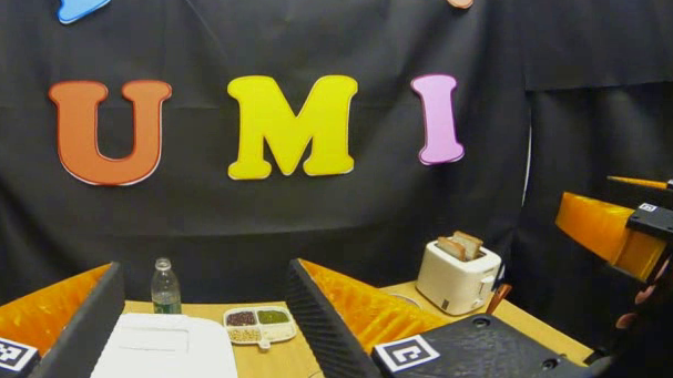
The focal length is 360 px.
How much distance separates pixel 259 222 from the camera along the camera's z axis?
88.4cm

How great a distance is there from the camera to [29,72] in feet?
1.88

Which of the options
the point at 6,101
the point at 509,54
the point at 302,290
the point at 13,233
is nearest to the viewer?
the point at 302,290

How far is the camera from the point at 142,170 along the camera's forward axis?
761mm

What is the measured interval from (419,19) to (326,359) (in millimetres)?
995

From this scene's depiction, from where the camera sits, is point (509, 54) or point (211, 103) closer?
point (211, 103)

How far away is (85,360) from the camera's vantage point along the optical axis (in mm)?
85

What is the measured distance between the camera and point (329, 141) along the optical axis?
90.4 cm

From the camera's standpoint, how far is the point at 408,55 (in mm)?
900

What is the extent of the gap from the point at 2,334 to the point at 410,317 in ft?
0.43

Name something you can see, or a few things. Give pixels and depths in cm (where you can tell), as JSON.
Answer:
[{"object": "toaster", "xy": [458, 271], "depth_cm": 73.0}, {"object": "water bottle", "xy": [165, 287]}, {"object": "divided dish", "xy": [254, 323], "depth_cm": 72.3}]

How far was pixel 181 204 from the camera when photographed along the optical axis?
2.645 feet

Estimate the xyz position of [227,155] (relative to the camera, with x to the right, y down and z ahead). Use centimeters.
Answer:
(-26.4, -9.0, 83.3)

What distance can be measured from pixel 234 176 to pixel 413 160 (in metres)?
0.48

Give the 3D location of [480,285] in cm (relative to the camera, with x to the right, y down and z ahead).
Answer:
(33.4, 25.2, 72.0)

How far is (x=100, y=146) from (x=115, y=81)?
0.630ft

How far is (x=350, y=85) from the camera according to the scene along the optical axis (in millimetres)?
885

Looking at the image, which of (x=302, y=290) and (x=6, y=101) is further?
(x=6, y=101)
